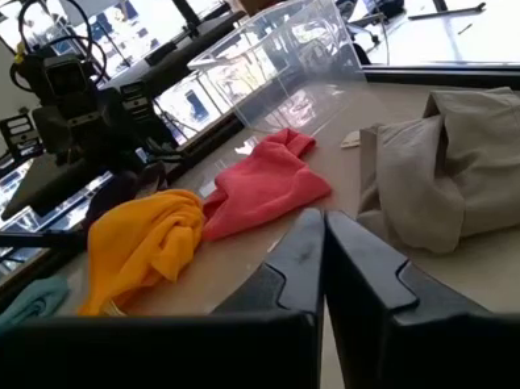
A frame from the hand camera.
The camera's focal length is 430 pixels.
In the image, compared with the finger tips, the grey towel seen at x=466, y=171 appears higher.
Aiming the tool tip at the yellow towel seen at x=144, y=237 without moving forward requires 17.3 cm to the left and 20.3 cm down.
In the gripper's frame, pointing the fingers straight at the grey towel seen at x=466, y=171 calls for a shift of 12.0 cm to the right and 6.5 cm down.
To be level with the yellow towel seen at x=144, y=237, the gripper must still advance 32.7 cm.
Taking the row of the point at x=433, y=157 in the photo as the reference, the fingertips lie below it.
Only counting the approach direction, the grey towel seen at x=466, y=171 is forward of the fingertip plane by 19.1 cm.
